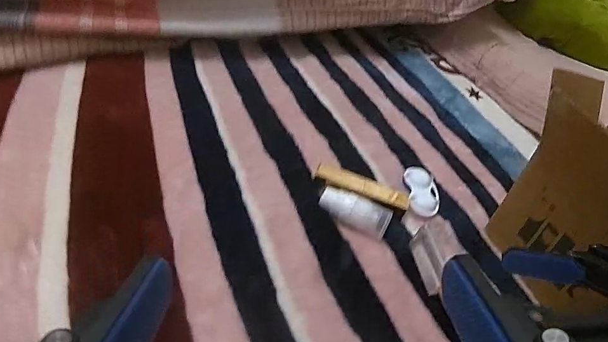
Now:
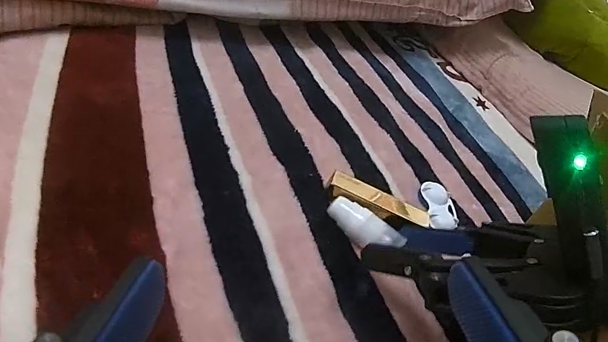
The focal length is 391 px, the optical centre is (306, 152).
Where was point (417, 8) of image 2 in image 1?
[404, 9]
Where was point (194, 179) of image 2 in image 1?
[197, 178]
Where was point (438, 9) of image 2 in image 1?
[425, 8]
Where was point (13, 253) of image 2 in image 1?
[48, 245]
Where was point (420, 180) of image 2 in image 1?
[405, 167]
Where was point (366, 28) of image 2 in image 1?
[360, 33]
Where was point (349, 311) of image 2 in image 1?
[332, 280]
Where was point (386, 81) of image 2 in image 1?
[377, 80]
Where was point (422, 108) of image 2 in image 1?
[411, 103]
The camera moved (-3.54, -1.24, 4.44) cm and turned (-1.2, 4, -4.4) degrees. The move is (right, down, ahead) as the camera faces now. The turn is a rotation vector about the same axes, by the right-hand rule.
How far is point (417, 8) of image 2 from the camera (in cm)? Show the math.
In image 1: (404, 9)
Lens distortion: too large to triangulate
Depth by eye ~ 55.7 cm
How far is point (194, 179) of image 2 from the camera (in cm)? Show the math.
In image 1: (197, 178)
Lens distortion: small
Corrected for the turn = (197, 178) rotated by (1.2, -4, 4.4) degrees = (166, 161)
Shift in x = 166 - 194 = -28 px
Pixels from centre = 166 - 306 = -140 px
Depth = (focal length * move right - pixels from centre * move ahead) / shift = (391 * (-3.54) - (-140) * 4.44) / (-28) = (-1384.14 - (-621.6)) / (-28) = -762.54 / (-28) = 27.2 cm
